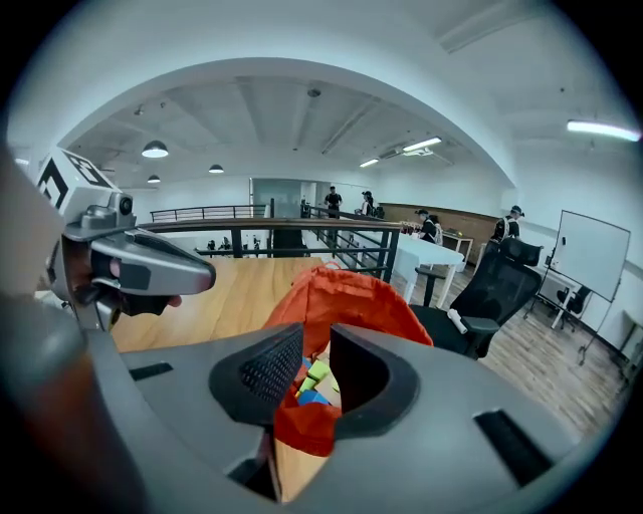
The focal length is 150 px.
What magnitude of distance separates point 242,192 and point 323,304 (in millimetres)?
7186

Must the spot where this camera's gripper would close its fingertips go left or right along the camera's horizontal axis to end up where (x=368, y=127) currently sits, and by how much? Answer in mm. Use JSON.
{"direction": "right", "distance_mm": 1491}

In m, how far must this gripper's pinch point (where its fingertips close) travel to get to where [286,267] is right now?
0.777

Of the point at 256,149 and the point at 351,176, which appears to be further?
the point at 351,176

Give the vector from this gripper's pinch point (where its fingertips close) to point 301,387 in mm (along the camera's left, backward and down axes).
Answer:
(19, -102, 179)

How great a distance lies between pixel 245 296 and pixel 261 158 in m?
6.829

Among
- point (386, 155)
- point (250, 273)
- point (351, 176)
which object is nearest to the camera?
point (250, 273)

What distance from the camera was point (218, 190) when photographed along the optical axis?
563.8 centimetres

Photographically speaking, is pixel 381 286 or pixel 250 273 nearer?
pixel 381 286

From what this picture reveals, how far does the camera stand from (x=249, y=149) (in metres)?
5.269

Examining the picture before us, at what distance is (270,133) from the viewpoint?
4501 millimetres

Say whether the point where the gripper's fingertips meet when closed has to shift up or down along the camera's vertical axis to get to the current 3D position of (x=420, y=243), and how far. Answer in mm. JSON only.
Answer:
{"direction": "up", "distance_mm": 166}

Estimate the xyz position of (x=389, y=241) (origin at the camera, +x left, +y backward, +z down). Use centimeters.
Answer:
(-75.7, -149.2, -11.0)

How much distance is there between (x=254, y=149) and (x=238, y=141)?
0.764 meters

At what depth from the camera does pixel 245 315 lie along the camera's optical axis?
0.467 m

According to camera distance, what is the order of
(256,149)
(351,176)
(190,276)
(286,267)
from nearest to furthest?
(190,276) → (286,267) → (256,149) → (351,176)

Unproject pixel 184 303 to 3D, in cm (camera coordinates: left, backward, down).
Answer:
(51.2, -45.9, 20.0)

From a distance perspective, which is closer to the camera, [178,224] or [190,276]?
[190,276]

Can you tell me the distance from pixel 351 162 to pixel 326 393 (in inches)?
310.12

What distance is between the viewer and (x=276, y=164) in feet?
19.329

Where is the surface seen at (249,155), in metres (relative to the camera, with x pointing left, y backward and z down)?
(2.796, -5.391, -4.045)

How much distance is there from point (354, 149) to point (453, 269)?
5.785 metres

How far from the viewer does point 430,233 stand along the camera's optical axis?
259.0cm

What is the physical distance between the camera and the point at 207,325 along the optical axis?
392 millimetres

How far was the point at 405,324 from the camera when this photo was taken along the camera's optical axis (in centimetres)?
15.8

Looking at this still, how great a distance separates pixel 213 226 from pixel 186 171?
22.846 feet

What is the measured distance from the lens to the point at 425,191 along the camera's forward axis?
4382 millimetres
